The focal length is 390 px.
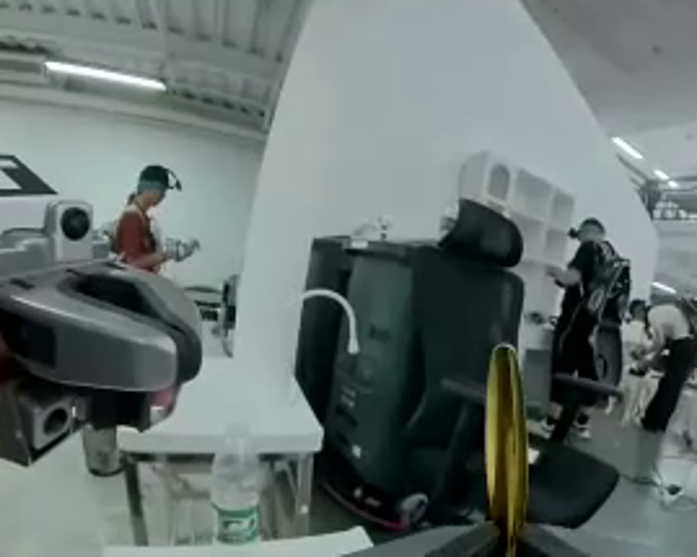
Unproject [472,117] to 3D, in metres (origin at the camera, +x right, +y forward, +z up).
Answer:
(0.839, 2.741, 1.209)

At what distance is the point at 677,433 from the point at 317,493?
10.373 feet

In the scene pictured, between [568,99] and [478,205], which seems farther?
[568,99]

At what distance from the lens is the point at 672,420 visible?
2.732 metres

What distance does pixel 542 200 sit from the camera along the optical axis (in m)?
2.731

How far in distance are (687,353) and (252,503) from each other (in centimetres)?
338.5

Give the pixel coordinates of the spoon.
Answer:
[503, 420]

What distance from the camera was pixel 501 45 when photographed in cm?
276.8

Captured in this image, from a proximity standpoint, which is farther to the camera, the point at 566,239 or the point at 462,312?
the point at 566,239

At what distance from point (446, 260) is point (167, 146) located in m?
4.496

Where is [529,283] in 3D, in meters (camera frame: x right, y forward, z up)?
(1.323, 2.706, -0.017)

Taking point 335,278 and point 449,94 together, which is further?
point 449,94

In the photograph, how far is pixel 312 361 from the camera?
1848mm

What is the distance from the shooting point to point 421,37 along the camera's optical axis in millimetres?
2513

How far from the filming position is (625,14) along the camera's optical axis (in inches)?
166.59

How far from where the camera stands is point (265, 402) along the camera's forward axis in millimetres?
1162

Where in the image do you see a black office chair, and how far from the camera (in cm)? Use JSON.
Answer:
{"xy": [434, 366], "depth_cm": 102.7}

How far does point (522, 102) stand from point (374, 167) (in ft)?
4.740

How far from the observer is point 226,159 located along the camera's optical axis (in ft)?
15.775
